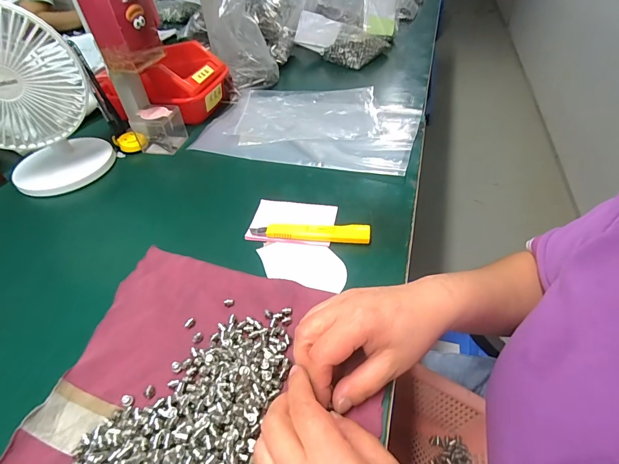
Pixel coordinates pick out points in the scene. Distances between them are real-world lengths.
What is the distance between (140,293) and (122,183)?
0.243m

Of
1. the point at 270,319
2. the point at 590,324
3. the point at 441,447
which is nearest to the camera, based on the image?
the point at 590,324

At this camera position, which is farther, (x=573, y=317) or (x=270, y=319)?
(x=270, y=319)

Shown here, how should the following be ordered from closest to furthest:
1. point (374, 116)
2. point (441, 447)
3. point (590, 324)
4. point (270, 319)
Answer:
point (590, 324), point (270, 319), point (441, 447), point (374, 116)

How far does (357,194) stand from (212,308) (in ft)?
0.720

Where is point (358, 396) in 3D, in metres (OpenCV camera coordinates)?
(0.035, 0.118, 0.251)

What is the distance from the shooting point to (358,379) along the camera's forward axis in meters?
0.253

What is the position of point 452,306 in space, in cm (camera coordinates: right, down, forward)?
(11.3, 5.9, 27.6)

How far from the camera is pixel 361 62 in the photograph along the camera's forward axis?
2.524 feet

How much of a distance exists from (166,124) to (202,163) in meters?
0.080

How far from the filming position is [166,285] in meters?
0.356

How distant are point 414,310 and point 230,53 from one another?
2.110 feet

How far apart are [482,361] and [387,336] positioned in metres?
0.281

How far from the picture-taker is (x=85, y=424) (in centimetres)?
26.7

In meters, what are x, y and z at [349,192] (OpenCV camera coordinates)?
(0.051, -0.051, 0.445)

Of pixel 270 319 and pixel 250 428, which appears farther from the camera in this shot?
pixel 270 319

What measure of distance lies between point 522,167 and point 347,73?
1.605 metres

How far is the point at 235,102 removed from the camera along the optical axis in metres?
0.675

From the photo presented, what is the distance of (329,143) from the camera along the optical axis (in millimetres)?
532

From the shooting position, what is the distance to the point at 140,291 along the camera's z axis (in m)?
0.355

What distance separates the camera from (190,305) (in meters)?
0.337

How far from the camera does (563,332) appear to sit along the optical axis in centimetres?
23.6

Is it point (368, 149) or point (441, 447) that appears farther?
point (368, 149)
